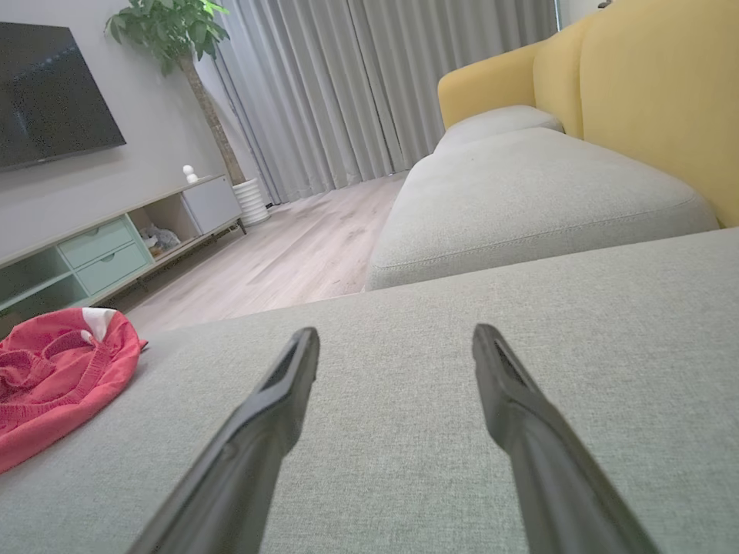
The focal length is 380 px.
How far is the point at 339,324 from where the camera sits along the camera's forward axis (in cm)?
40.1

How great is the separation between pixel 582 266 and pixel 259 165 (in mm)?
4089

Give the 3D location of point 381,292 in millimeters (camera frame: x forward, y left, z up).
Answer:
(468, -15, -19)

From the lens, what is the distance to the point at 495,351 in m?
0.09

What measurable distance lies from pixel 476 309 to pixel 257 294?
157.4 centimetres

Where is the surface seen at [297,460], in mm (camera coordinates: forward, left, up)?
(240, 47, -119)

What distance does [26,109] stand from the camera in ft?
6.93

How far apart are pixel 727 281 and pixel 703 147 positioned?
0.46 m

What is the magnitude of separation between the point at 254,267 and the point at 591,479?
228.4cm

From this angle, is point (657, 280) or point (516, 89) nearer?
point (657, 280)

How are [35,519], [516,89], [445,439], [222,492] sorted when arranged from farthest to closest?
1. [516,89]
2. [35,519]
3. [445,439]
4. [222,492]

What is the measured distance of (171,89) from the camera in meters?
3.24

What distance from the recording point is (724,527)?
0.443ft

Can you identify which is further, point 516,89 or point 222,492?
point 516,89

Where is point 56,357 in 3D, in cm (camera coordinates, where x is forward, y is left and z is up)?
(44.2, 36.1, -9.3)

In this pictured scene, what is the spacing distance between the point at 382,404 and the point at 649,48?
91.5cm

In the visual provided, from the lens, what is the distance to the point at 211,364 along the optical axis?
0.41m

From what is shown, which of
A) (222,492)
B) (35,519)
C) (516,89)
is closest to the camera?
(222,492)

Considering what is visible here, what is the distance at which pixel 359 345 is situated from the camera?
0.34 metres

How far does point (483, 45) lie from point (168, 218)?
279.9 centimetres

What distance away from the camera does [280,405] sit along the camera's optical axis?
3.09 inches

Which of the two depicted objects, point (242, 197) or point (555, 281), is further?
point (242, 197)

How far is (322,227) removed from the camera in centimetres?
258.7
